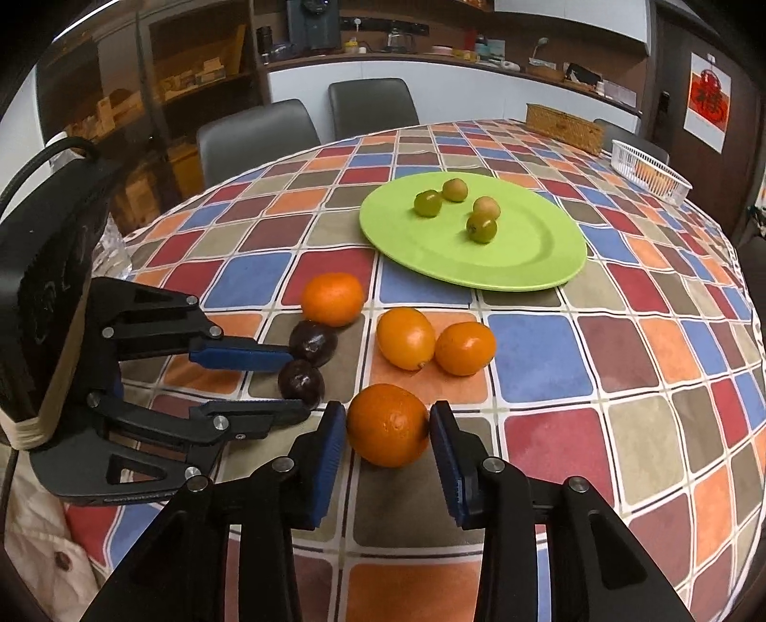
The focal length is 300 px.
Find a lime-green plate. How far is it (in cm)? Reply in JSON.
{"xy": [535, 249], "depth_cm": 24.1}
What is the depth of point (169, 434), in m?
0.089
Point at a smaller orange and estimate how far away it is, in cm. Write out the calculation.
Position in the image: (467, 346)
Edge pixels: (435, 348), (496, 348)
Apparent size = 496 - 435 = 61 px
True size ≈ 3.4 cm
Depth = focal length * true size / apparent size = 300 * 3.4 / 61 = 16.7 cm
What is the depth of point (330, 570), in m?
0.102
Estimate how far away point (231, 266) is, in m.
0.250
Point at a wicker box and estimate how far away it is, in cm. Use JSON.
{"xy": [573, 130], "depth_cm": 59.0}
